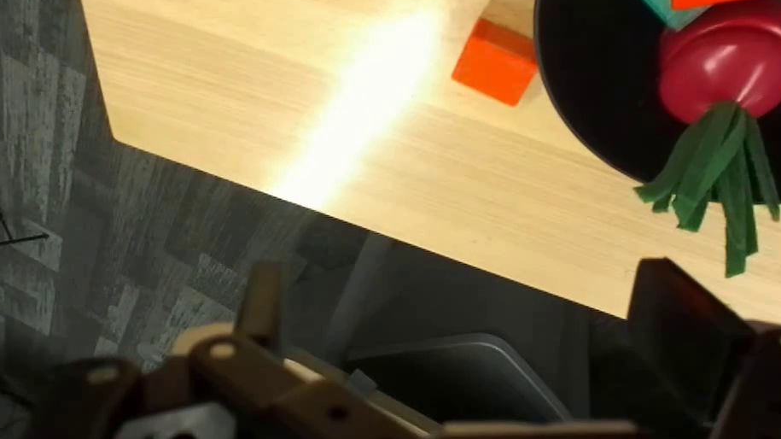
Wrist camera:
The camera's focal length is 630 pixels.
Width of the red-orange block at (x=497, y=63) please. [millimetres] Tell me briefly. Something like 37mm.
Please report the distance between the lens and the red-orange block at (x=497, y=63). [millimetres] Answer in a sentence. The depth is 312mm.
